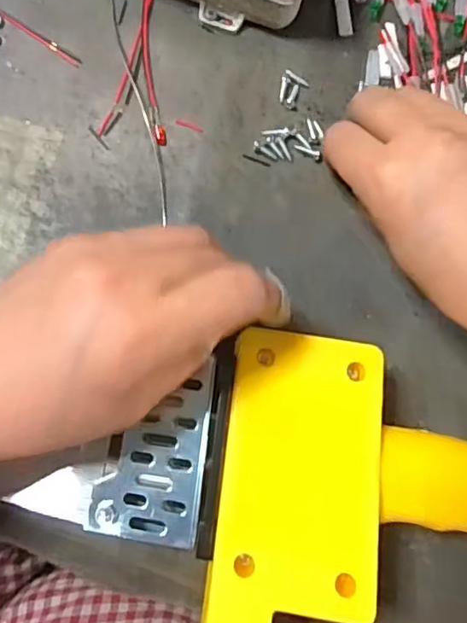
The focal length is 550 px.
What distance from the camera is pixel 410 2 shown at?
29.1cm

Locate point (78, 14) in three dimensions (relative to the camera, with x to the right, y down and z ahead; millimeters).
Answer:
(-83, -160, 273)

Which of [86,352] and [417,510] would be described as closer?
[86,352]

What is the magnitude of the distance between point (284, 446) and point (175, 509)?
0.167ft

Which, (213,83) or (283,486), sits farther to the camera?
(213,83)

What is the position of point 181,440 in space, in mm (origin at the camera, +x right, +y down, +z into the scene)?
(-23, 52, 242)

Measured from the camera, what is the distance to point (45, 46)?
0.271 meters

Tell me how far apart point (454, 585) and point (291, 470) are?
0.383ft

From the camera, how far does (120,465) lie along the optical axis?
0.240m

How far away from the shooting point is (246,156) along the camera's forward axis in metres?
0.281

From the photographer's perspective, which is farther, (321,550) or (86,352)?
(321,550)

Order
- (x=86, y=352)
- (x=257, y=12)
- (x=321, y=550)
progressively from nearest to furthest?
(x=86, y=352), (x=321, y=550), (x=257, y=12)

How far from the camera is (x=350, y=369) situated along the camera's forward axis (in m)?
0.237

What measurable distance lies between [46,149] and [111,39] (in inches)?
2.73

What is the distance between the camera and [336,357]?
23.8 cm

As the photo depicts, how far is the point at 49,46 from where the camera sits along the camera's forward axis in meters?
0.270

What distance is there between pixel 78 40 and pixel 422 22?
18.6 cm

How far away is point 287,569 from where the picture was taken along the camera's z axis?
22.2 centimetres

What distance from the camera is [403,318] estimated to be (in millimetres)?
288

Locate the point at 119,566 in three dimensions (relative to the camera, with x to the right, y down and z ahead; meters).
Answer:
(-0.054, 0.116, 0.276)

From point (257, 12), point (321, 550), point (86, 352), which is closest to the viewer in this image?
point (86, 352)

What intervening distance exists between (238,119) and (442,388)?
168 millimetres

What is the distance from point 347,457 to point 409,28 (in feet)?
0.728
